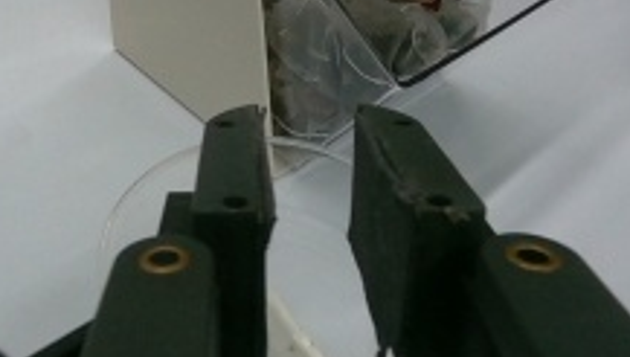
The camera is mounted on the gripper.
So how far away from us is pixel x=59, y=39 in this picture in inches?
12.9

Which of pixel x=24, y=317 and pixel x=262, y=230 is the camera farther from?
pixel x=24, y=317

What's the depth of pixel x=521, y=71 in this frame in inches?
14.4

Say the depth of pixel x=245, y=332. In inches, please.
3.3

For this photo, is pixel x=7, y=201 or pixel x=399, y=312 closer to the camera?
pixel x=399, y=312

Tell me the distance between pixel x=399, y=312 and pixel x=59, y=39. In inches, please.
11.8

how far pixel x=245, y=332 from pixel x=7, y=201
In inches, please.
7.9

